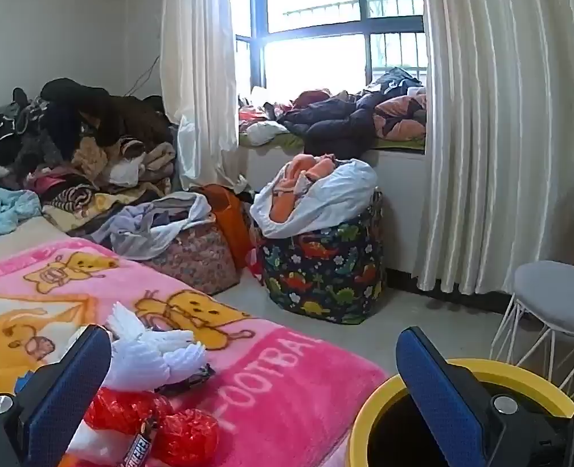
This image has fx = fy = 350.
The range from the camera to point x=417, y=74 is 1.96 m.
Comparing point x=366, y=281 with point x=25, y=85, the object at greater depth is point x=25, y=85.
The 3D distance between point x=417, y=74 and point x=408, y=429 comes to 2.16 m.
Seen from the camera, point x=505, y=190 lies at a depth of 1.14 m.
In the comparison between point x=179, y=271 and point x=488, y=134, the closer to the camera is point x=488, y=134.
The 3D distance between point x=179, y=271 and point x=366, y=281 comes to 0.79 m.
